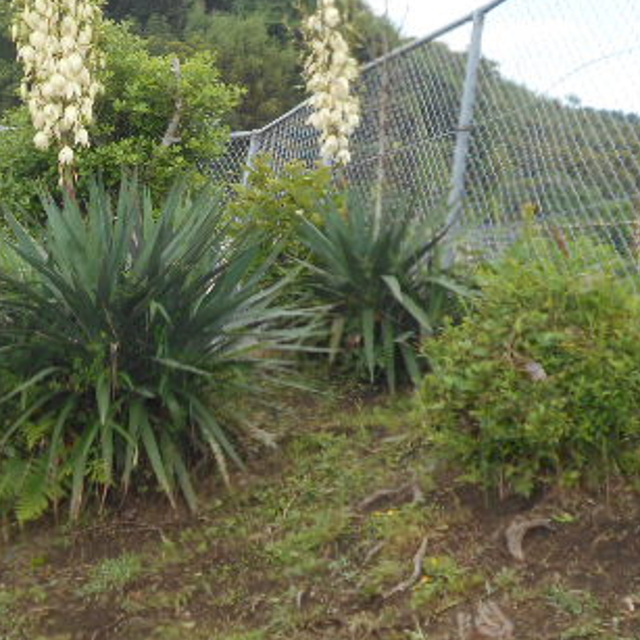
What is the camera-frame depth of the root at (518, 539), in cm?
340.0
